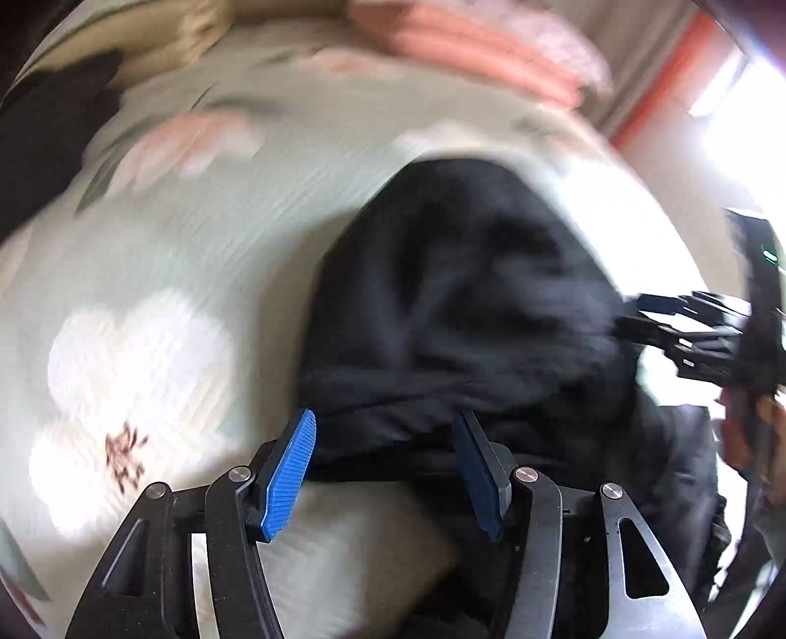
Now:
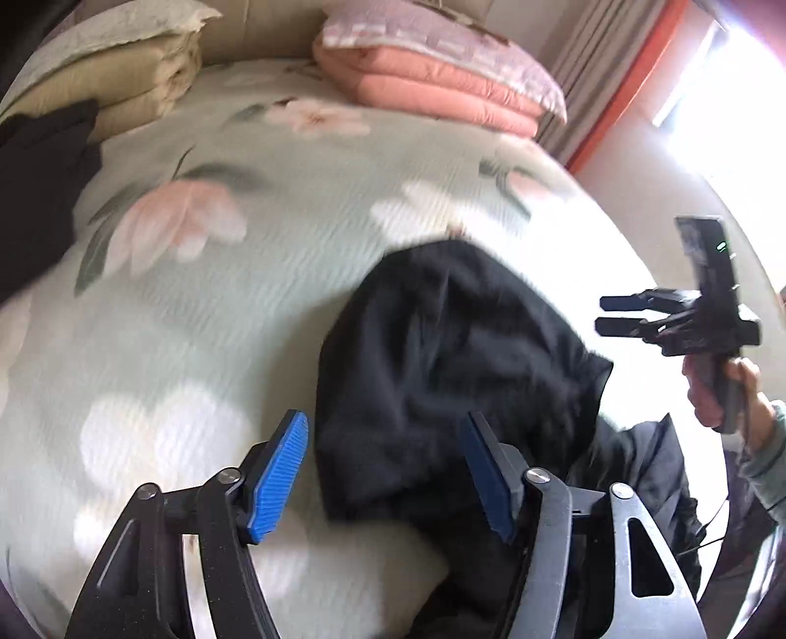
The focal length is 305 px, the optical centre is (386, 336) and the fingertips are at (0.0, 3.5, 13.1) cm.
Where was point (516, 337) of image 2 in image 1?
[546, 281]
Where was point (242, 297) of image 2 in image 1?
[243, 206]
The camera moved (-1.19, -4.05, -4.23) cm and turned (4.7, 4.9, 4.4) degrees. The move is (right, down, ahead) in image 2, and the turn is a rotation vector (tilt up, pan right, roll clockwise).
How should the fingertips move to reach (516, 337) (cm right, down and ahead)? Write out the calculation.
Same point in image 1: (546, 281)
Lens distortion: too large to triangulate
Depth by eye ≈ 23.1 cm
Right of the camera ≈ 10.5 cm
Down from the camera ≈ 0.1 cm
Offset = (right, down, depth) − fingertips = (10.5, 0.1, 23.1) − (0.0, 3.5, 13.1) = (10.5, -3.4, 10.0) cm
Between the fingers? no
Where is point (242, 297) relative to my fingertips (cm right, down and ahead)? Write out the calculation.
Same point in image 1: (243, 206)
Lens distortion: too large to triangulate
Depth by eye ≈ 24.2 cm
Right of the camera ≈ -12.4 cm
Down from the camera ≈ -3.4 cm
Offset = (right, down, depth) − fingertips = (-12.4, -3.4, 24.2) − (0.0, 3.5, 13.1) = (-12.4, -6.9, 11.1) cm
Between the fingers? no
